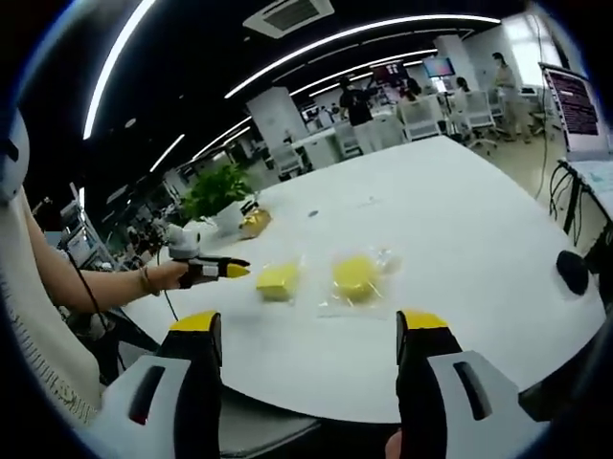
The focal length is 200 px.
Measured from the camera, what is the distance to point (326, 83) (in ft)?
15.65

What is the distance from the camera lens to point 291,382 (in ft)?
0.83

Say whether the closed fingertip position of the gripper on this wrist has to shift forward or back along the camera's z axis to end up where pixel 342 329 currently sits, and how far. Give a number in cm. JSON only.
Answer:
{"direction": "forward", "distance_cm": 18.3}

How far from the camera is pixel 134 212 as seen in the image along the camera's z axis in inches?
161.14

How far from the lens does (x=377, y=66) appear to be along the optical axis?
240.2 centimetres

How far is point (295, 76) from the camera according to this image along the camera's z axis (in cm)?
466.5

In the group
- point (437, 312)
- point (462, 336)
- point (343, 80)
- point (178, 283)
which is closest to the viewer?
point (462, 336)

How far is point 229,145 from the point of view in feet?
16.79

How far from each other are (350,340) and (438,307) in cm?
15.3

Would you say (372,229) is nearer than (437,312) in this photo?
No

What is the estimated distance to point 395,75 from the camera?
2.42 meters

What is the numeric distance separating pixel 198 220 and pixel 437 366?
109.7cm

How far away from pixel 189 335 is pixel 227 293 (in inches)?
20.70

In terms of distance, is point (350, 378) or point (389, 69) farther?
point (389, 69)

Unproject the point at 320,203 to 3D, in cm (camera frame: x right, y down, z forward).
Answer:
(4.8, -9.1, 79.7)

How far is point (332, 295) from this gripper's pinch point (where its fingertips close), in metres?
0.27

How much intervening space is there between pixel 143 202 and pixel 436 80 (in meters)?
7.34

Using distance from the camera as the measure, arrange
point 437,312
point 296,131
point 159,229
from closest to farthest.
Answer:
point 437,312, point 159,229, point 296,131

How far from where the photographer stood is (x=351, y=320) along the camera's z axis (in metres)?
0.32

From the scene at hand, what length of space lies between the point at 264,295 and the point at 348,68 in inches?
244.93

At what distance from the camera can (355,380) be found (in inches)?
8.74

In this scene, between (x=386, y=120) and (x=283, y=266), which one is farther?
(x=386, y=120)

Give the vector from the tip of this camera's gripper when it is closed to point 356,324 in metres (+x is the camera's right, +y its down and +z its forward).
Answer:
(0.071, 0.112, 0.179)

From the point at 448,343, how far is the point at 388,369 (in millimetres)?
222

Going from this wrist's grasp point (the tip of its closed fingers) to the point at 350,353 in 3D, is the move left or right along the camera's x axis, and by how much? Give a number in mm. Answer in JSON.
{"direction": "right", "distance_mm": 54}

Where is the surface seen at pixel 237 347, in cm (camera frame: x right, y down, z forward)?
(-15.2, 26.0, 35.6)

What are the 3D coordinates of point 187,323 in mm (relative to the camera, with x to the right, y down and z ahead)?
(-65, 52, 85)
